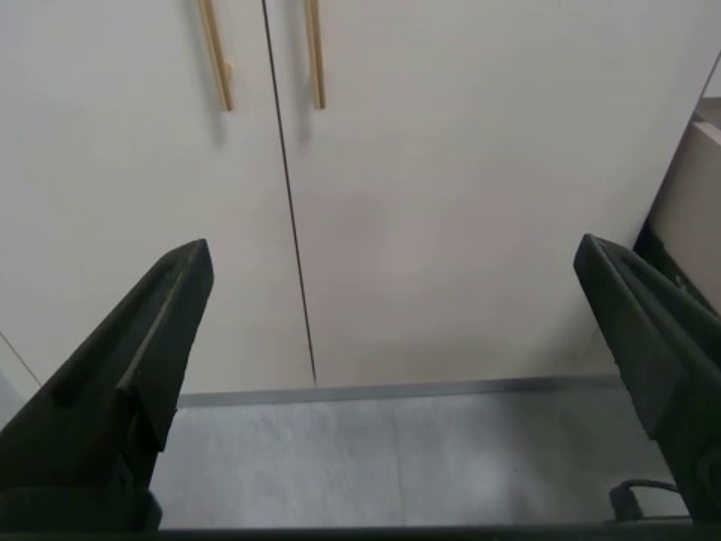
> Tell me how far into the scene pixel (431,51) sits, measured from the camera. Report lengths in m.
It's 0.420 meters away.
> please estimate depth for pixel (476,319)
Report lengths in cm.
Depth: 65.0 centimeters.
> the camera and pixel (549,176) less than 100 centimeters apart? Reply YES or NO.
YES.
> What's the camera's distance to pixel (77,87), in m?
Depth: 0.423 meters.
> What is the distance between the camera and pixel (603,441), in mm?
777 millimeters or so.
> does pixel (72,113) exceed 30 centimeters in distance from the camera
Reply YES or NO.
YES.
